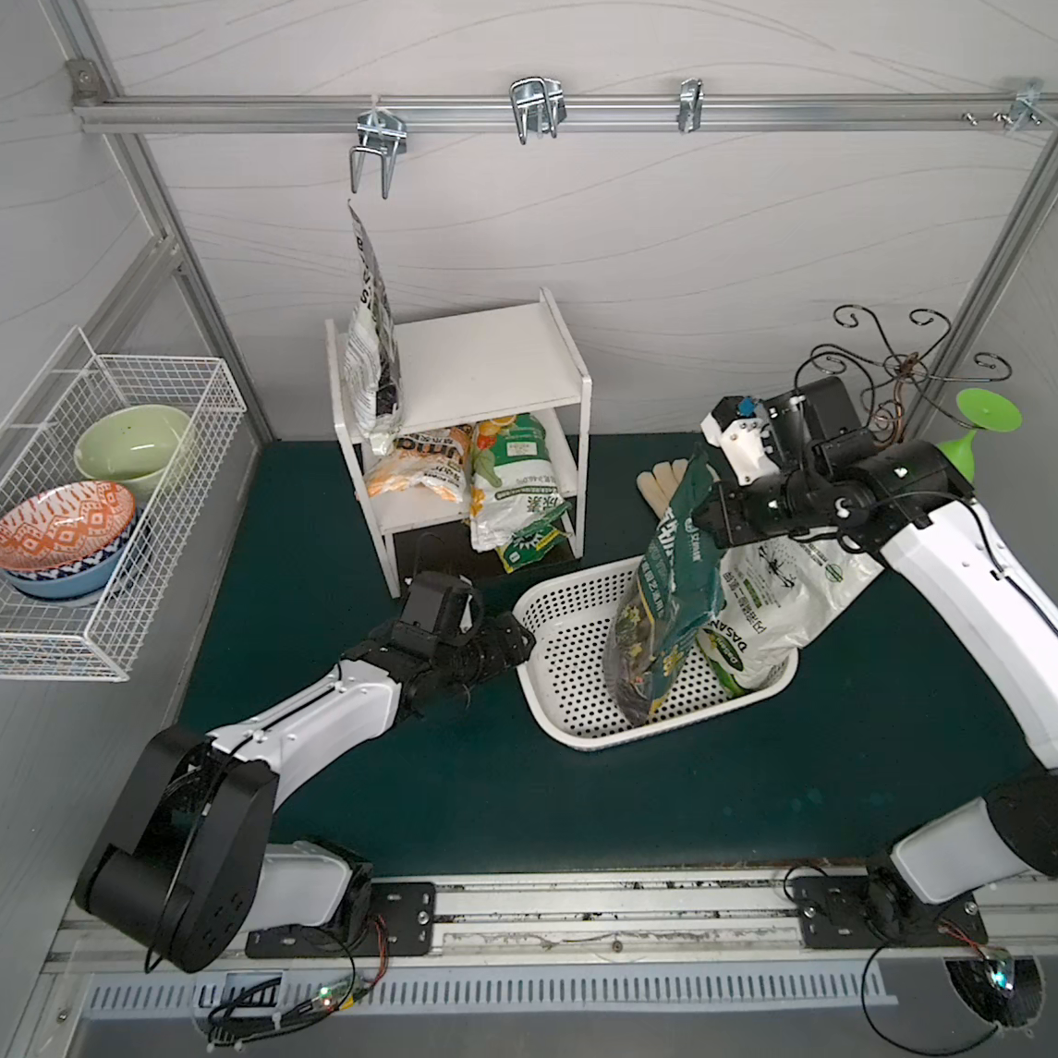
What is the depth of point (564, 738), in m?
0.798
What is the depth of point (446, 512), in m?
0.903
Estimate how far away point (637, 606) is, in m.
0.820
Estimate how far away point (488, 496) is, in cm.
89.3
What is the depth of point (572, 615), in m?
0.986
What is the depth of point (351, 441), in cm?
75.7
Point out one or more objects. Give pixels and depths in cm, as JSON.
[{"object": "white green lower shelf bag", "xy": [515, 485], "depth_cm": 88.9}, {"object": "black white fertilizer bag", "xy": [372, 387], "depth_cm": 68.8}, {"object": "orange snack bag", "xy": [440, 462], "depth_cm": 86.1}, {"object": "white two-tier shelf", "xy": [493, 364], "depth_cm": 88.8}, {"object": "small yellow green packet", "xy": [521, 551], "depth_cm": 102.5}]
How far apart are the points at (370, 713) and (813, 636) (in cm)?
51.9
